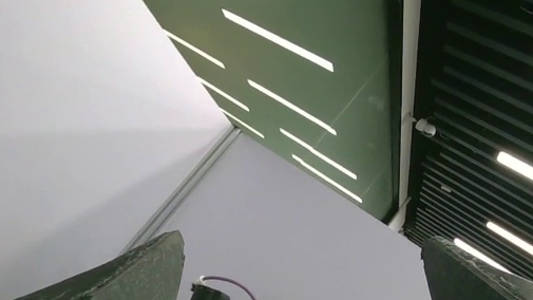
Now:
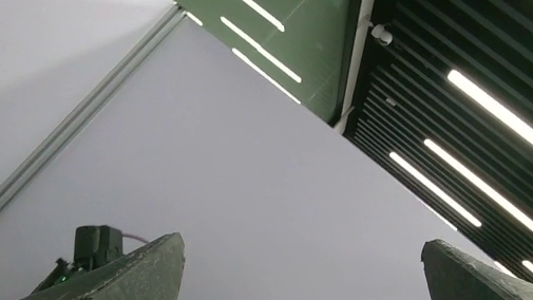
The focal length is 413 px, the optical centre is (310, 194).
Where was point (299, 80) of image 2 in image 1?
[354, 177]
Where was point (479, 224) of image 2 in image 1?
out of view
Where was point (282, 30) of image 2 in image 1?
[334, 133]
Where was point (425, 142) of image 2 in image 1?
[488, 225]
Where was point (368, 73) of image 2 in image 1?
[419, 164]
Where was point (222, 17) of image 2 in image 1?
[280, 128]
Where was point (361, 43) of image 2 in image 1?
[408, 137]
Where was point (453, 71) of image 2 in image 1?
[501, 153]
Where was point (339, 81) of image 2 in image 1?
[392, 174]
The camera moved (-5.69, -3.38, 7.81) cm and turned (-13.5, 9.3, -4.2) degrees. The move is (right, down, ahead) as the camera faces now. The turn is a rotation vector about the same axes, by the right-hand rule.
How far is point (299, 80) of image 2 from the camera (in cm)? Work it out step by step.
In image 1: (354, 177)
Lens distortion: small
Without the rotation = (354, 177) rotated by (13.5, -9.3, 4.2) degrees = (292, 78)
Shift in x = 292 - 299 = -7 px, too small to triangulate
Depth: about 264.3 cm
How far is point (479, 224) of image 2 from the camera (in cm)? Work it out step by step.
In image 1: out of view, so can't triangulate
Depth: about 369.3 cm
